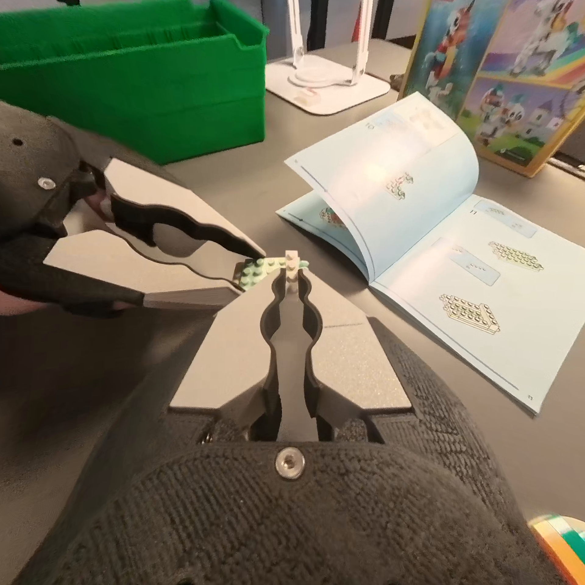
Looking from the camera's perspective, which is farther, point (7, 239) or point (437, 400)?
point (7, 239)

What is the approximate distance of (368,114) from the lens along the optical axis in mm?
363

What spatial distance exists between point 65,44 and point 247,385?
0.509 m

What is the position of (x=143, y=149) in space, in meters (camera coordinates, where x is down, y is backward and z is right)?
(-0.160, -0.274, -0.166)

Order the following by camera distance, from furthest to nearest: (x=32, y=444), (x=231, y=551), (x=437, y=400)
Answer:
(x=32, y=444), (x=437, y=400), (x=231, y=551)

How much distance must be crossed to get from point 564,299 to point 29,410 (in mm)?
381

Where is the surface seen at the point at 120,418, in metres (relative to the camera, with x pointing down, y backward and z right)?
(0.032, -0.062, -0.043)

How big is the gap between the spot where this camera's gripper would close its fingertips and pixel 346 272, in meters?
0.071

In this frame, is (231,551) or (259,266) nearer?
(231,551)

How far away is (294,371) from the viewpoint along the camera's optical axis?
164mm

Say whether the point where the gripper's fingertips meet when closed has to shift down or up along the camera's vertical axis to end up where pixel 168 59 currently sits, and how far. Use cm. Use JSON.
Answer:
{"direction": "up", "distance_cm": 19.7}

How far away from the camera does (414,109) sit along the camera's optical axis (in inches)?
9.20

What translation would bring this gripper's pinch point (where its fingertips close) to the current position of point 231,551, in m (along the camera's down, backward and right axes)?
(0.055, 0.114, -0.009)

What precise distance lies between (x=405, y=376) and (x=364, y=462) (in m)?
0.031

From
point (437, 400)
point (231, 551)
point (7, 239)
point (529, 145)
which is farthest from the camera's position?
point (529, 145)

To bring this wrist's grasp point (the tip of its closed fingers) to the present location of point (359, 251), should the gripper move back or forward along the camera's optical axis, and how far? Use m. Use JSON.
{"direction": "forward", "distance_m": 0.048}

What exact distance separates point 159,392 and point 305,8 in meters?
2.978

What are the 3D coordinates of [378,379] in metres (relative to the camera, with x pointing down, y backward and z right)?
(0.025, -0.072, 0.025)

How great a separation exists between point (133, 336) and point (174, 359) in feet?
0.418

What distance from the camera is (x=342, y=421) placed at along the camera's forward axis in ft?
0.227

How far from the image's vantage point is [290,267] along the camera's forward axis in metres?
0.153

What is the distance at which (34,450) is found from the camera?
0.462ft

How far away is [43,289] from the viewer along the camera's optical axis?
0.104 m

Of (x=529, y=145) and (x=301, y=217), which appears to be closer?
(x=301, y=217)

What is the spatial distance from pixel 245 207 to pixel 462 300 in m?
0.213

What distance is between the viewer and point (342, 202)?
0.184 meters

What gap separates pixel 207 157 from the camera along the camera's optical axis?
1.003 ft
